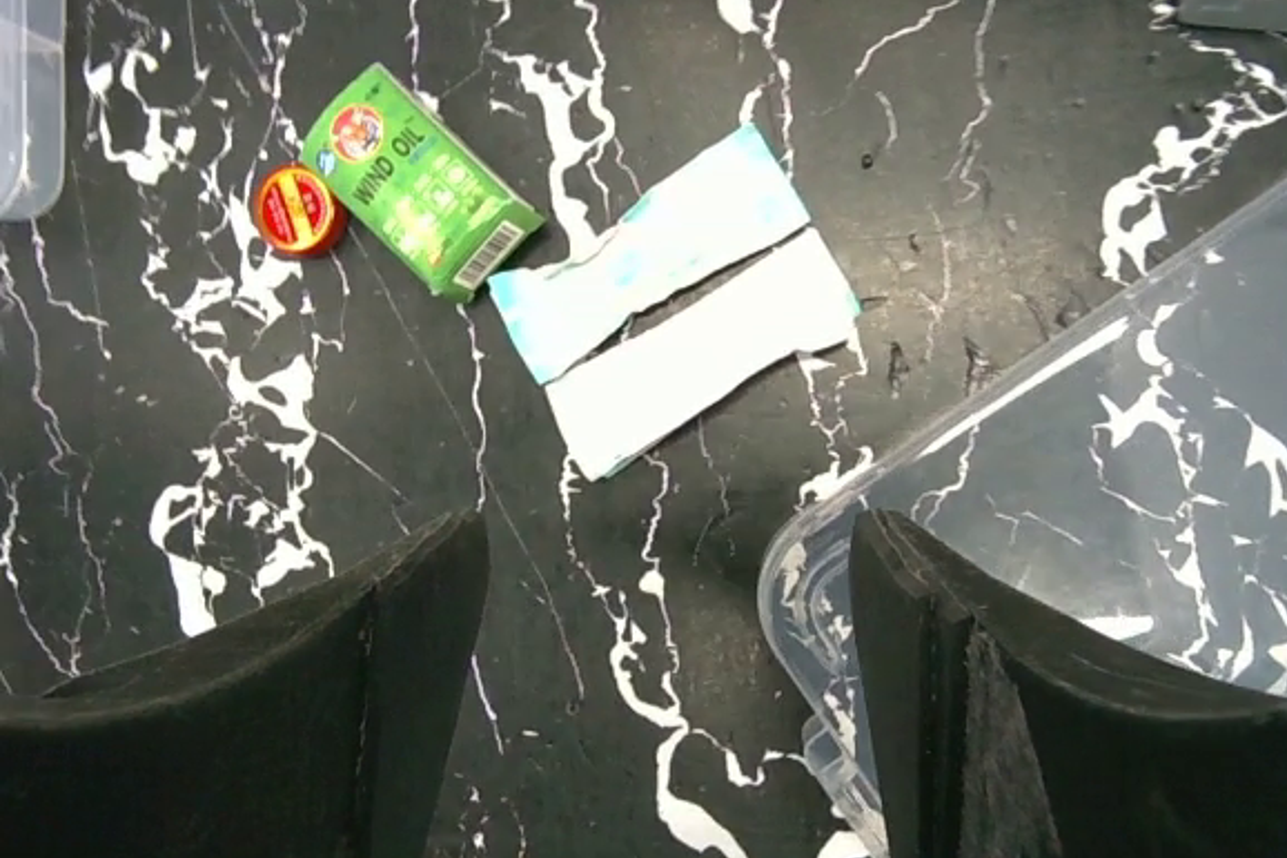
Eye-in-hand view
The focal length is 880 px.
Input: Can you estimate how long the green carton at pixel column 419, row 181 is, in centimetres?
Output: 6.2
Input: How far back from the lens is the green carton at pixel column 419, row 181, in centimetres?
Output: 23.1
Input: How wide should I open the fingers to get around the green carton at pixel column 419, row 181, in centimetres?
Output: 3.4
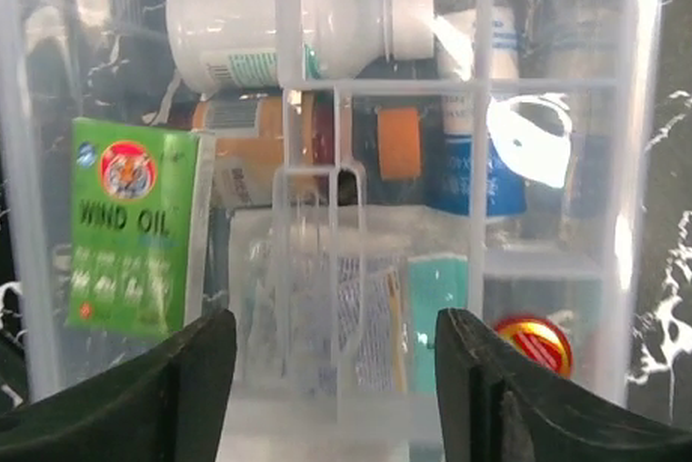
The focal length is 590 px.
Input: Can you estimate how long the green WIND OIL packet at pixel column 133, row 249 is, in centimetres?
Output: 5.5
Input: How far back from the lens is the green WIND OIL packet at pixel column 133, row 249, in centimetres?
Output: 15.3
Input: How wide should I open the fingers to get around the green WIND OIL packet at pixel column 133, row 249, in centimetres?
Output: 3.1
